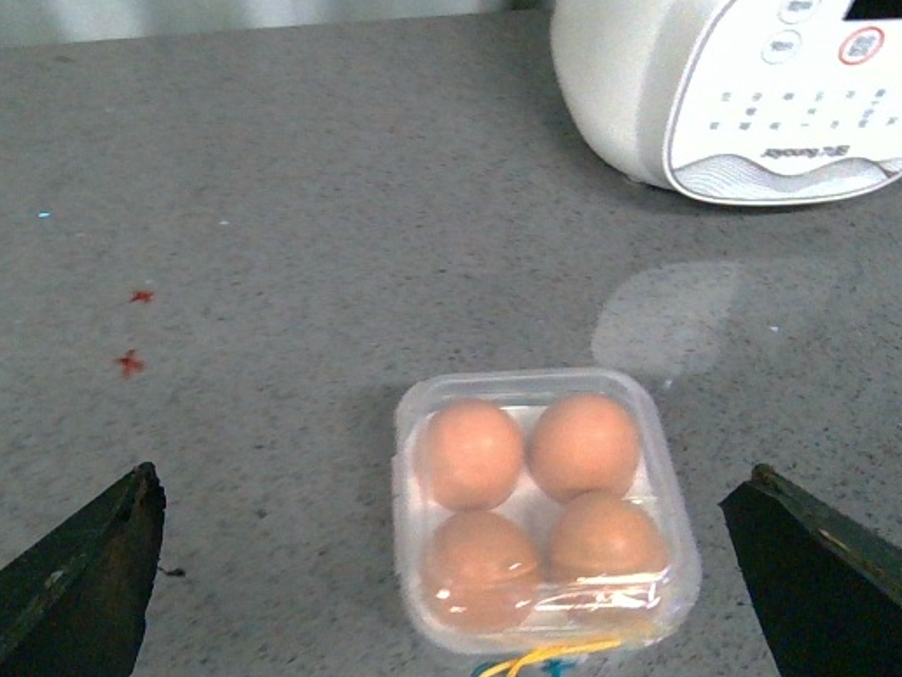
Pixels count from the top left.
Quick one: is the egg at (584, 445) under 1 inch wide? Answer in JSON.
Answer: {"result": false}
